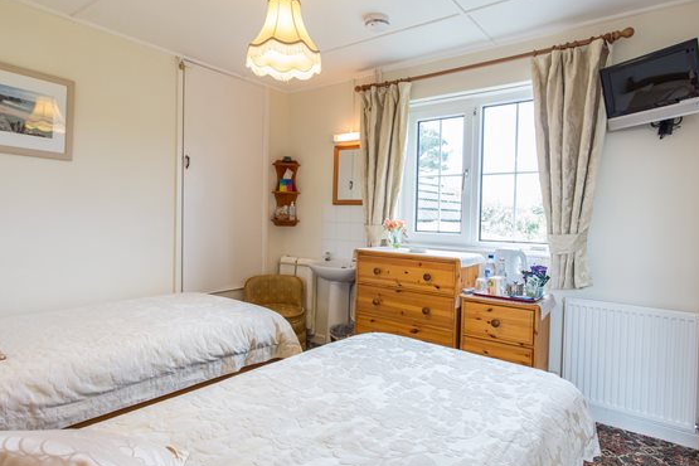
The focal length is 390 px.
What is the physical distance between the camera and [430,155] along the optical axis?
3356mm

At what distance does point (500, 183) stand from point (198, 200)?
100 inches

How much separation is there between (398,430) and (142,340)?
1.51m

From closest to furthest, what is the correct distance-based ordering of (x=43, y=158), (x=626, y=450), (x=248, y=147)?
(x=626, y=450) → (x=43, y=158) → (x=248, y=147)

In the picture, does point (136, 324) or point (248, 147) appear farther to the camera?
point (248, 147)

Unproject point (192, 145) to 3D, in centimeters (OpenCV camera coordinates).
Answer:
(-137, -76, 342)

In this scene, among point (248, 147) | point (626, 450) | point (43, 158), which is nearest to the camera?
point (626, 450)

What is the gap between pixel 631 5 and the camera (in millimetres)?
2304

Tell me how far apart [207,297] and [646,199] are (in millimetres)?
3017

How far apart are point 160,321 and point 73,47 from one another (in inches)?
80.0

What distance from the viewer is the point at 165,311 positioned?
8.24ft

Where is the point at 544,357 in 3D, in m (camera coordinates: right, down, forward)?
(1.27, 0.80, 2.53)

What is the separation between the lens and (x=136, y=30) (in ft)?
9.48

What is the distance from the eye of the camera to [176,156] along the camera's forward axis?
332 centimetres

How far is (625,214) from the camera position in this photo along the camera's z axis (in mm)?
2436

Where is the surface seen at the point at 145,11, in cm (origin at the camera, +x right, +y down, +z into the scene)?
(-136, -147, 261)

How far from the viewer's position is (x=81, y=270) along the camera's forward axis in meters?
2.82

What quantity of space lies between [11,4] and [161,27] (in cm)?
84

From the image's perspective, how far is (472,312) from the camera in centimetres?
251

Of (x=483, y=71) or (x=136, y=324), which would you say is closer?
(x=136, y=324)

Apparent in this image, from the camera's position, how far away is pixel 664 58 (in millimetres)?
2111

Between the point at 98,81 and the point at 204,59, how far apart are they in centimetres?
87

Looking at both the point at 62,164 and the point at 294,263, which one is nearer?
the point at 62,164
